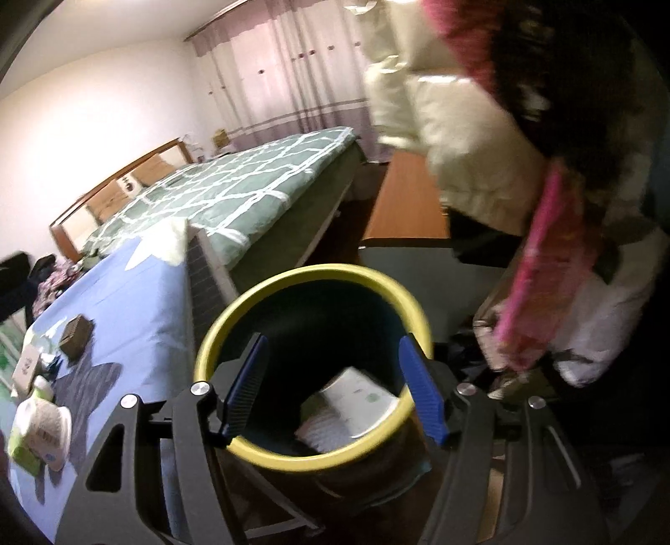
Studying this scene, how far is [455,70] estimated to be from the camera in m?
0.124

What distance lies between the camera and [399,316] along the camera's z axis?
25.6 centimetres

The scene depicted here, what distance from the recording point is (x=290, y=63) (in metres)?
2.193

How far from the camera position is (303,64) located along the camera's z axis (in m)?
2.179

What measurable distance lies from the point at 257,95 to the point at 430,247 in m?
3.171

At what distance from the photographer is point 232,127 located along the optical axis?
9.510 feet

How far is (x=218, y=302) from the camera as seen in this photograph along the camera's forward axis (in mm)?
610

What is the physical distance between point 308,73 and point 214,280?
110.93 inches

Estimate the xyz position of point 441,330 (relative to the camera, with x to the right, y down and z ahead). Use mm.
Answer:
(307, 156, 662)

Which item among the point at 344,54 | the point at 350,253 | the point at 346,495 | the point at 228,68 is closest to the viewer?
the point at 346,495

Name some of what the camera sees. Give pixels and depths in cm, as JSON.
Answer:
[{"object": "bin", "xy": [318, 293], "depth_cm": 32.7}]

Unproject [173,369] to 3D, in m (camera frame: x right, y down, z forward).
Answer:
(-0.158, 0.094, 0.208)

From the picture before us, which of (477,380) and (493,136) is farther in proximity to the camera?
(477,380)

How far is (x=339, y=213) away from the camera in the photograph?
2082mm

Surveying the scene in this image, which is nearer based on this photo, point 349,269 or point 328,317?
point 349,269

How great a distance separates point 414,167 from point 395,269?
0.511m

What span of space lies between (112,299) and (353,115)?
2831mm

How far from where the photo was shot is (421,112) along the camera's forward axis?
0.549ft
